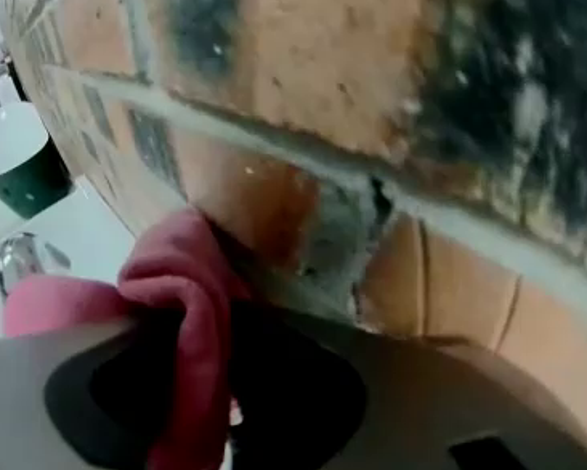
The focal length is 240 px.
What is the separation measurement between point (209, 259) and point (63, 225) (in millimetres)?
491

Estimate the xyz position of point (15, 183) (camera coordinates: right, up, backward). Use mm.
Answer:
(-1576, 201, -781)

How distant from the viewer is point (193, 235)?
0.101m

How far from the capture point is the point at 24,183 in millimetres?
839

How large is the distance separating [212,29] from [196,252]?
8.6 centimetres

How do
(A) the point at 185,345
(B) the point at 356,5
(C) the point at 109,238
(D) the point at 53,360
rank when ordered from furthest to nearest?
(C) the point at 109,238, (A) the point at 185,345, (D) the point at 53,360, (B) the point at 356,5

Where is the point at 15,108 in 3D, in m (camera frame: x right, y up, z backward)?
(-2.148, 0.906, -0.893)

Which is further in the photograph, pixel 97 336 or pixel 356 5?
pixel 97 336

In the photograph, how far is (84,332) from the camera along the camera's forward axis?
0.057 meters

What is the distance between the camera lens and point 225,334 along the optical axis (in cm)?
9.9

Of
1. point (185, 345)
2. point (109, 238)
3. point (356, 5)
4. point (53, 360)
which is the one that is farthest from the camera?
point (109, 238)

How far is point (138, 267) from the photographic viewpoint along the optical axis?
9.0 cm

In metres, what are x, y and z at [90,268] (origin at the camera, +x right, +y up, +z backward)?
(-0.338, -0.079, -0.328)

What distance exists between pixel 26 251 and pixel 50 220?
84 mm

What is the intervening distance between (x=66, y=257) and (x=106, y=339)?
1.458 feet

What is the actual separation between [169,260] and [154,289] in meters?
0.013

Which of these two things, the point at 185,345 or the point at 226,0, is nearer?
the point at 226,0

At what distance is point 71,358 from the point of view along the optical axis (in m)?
0.046

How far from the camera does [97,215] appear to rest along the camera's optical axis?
360 millimetres

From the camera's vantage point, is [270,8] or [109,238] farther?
[109,238]

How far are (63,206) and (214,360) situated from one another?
0.536 metres

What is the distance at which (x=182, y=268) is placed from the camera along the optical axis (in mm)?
94

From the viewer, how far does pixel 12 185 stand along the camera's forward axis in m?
0.767
